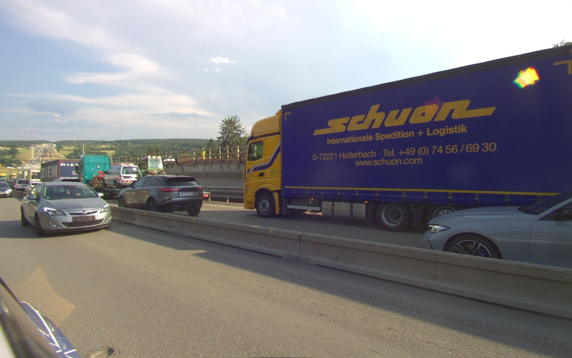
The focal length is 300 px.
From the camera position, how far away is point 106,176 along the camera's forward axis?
2363 cm

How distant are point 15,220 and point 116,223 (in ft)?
16.6

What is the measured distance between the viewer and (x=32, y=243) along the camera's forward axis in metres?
7.25

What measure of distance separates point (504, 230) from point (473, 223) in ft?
1.24

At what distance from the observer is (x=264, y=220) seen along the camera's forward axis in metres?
11.0

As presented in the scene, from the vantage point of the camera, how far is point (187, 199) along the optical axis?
1067cm

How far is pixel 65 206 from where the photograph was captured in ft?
28.9

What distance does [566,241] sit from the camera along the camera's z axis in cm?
361

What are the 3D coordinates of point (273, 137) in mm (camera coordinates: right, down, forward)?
(-283, -1455, 10987)

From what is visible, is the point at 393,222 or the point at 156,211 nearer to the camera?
the point at 393,222

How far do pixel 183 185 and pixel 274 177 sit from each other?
364cm

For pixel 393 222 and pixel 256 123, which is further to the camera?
pixel 256 123

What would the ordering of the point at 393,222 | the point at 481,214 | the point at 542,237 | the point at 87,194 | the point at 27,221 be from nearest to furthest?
the point at 542,237
the point at 481,214
the point at 393,222
the point at 27,221
the point at 87,194

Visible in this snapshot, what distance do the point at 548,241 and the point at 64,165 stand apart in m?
43.6

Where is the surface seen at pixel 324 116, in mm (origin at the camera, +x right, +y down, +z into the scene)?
(1353, -1891, 9429)

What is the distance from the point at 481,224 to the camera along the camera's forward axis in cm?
419

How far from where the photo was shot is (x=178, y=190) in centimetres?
1051

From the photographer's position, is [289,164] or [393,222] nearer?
[393,222]

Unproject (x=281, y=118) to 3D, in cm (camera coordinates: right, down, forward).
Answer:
(2, -211, 1082)

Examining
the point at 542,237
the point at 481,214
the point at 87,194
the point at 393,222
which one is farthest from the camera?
the point at 87,194

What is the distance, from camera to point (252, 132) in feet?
38.7

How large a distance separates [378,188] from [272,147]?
14.1 ft

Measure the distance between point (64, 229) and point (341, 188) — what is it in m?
8.58
